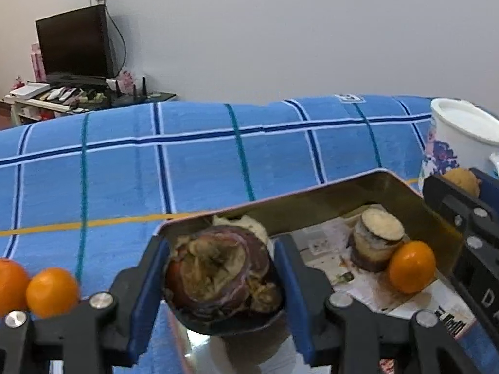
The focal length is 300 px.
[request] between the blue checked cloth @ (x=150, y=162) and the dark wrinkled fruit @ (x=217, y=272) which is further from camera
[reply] The blue checked cloth
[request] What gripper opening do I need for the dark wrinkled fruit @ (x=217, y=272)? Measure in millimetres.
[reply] ~37mm
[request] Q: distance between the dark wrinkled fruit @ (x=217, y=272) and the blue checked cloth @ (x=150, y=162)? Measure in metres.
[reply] ~0.200m
